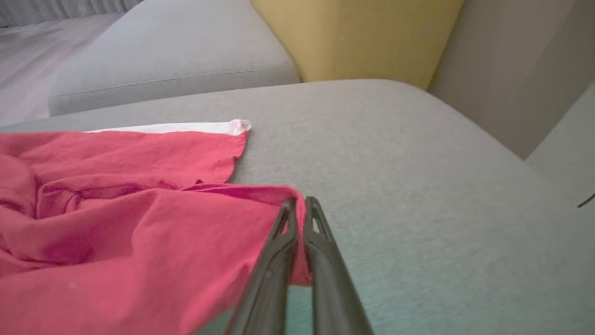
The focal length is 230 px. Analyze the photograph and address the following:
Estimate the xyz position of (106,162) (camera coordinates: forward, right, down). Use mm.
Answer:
(195, -166, -21)

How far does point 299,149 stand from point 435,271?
0.157m

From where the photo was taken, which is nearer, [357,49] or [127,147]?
[127,147]

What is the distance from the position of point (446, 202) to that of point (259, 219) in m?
0.172

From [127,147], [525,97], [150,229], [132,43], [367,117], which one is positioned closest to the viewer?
[150,229]

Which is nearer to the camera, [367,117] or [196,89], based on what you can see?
[367,117]

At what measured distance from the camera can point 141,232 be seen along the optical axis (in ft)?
0.361

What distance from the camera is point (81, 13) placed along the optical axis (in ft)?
8.045

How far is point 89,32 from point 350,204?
301.1 cm

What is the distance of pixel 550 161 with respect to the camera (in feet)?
1.839

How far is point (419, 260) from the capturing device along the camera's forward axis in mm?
164

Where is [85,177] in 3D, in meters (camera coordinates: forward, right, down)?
(0.171, -0.163, -0.007)

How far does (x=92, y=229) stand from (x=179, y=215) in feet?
0.166

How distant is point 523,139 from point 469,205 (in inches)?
20.46

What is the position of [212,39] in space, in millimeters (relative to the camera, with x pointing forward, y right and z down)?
(558, -212, -363)

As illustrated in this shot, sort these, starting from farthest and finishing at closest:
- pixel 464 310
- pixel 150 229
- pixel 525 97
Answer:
pixel 525 97 → pixel 464 310 → pixel 150 229

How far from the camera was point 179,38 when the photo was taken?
1.814 ft

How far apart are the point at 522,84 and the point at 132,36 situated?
881 mm

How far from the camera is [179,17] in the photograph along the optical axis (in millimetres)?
688

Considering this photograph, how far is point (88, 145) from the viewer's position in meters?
0.210

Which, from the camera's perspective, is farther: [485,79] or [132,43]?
[132,43]

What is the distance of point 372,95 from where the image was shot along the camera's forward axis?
0.342m

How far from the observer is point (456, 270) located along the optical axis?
0.160 metres
